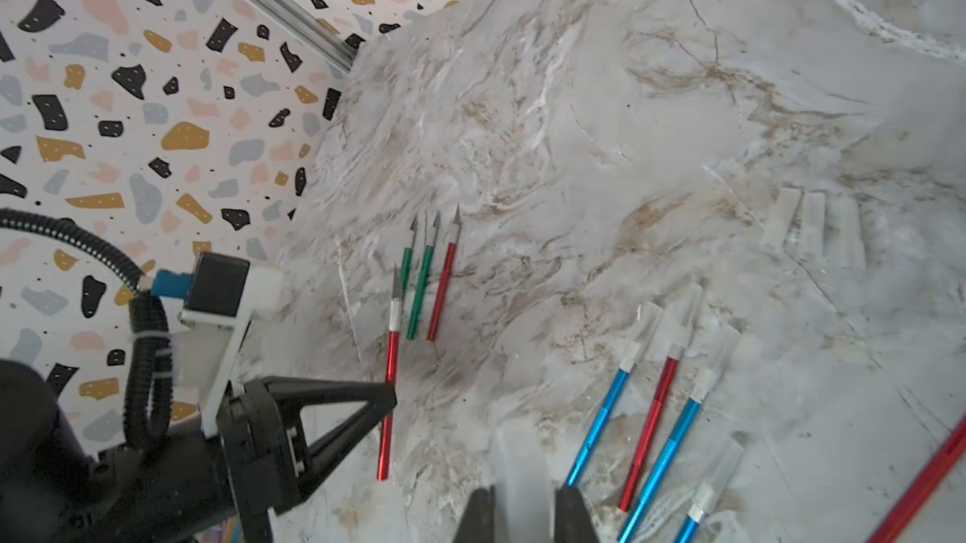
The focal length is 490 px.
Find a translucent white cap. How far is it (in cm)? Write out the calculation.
Position in the image: (650, 310)
Opposite edges: (626, 371), (653, 303)
Size in pixels = √((653 − 626)² + (371 − 303)²) = 73 px
True size ≈ 4.8 cm
Depth = focal length × true size ÷ size in pixels = 490 × 4.8 ÷ 73 = 32.2 cm
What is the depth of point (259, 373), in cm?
66.1
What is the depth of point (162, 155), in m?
0.710
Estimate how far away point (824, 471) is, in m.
0.260
